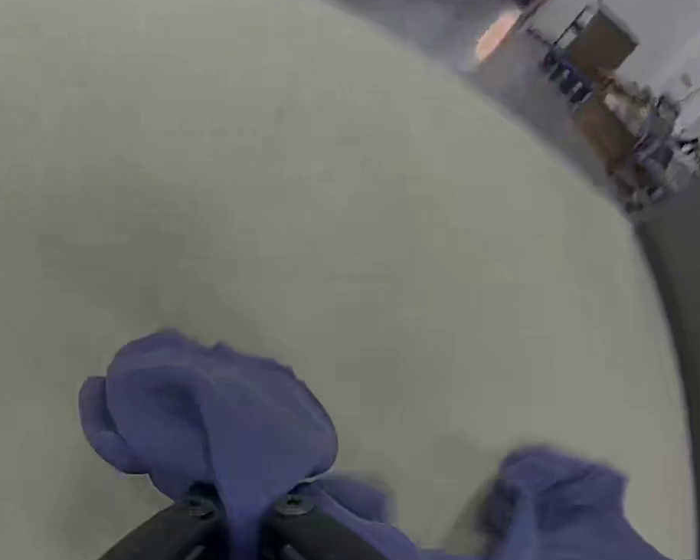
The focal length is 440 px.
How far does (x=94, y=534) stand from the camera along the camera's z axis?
20.5 cm

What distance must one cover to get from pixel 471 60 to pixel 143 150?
10.429 ft

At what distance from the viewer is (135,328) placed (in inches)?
11.26

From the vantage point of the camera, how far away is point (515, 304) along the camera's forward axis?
1.912 ft

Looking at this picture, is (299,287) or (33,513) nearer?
(33,513)

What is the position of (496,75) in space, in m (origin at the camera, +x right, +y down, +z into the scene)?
(1.215, -1.557, 3.116)

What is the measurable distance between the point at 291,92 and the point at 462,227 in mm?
294

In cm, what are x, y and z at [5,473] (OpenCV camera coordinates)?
(-20.2, 12.2, 18.9)

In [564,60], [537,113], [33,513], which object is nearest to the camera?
[33,513]

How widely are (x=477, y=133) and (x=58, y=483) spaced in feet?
2.812

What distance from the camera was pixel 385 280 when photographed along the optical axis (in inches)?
18.00

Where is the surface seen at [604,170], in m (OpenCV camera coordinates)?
(2.453, -0.995, 3.688)

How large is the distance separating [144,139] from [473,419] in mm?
435

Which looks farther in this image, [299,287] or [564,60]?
[564,60]

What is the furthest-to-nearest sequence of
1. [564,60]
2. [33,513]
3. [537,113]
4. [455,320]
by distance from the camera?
[564,60], [537,113], [455,320], [33,513]

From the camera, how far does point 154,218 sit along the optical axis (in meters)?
0.340

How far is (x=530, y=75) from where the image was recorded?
3.942m

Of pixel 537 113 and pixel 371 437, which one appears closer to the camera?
pixel 371 437

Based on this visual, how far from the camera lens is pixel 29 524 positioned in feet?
0.602

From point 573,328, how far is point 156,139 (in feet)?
2.131

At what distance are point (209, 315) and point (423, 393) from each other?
8.53 inches

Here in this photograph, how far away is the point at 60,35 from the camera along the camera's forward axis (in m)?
0.385

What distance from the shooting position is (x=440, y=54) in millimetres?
2619
